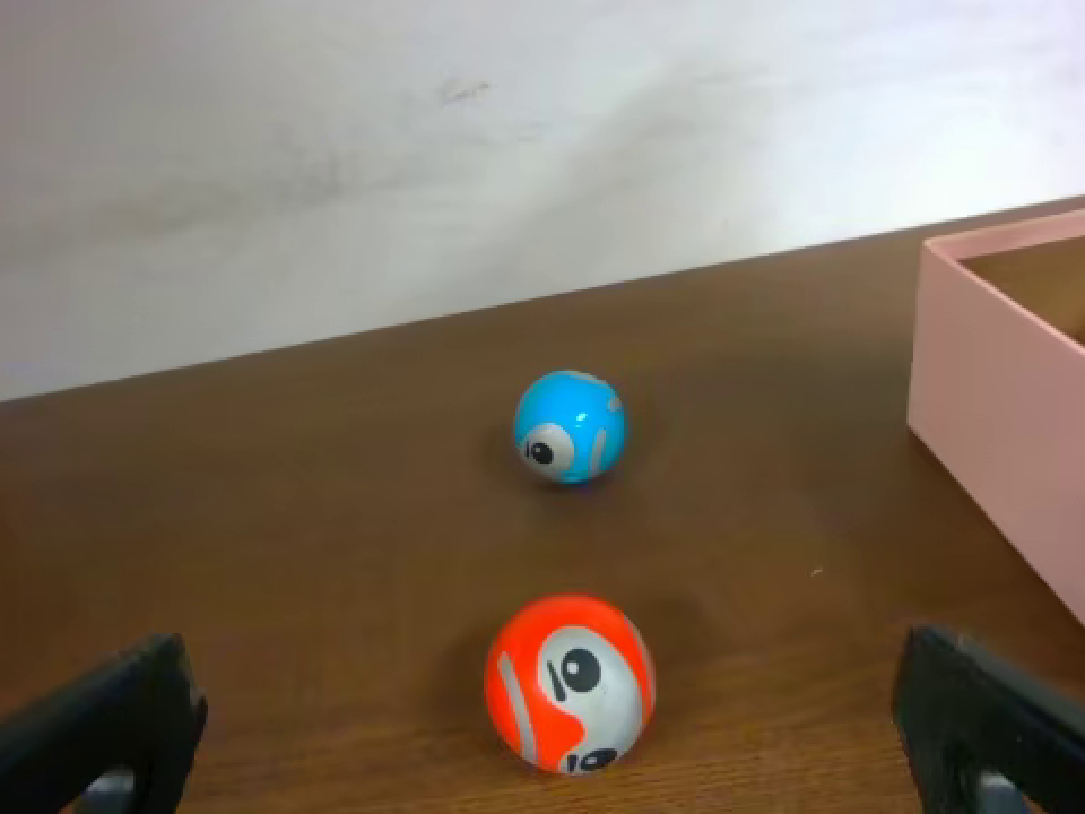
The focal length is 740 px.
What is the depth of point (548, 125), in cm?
55.7
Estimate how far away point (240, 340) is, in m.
0.632
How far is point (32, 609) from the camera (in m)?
0.390
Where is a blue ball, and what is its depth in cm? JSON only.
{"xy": [568, 430], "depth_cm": 36.5}
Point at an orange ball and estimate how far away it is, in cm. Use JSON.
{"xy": [568, 681], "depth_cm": 22.5}
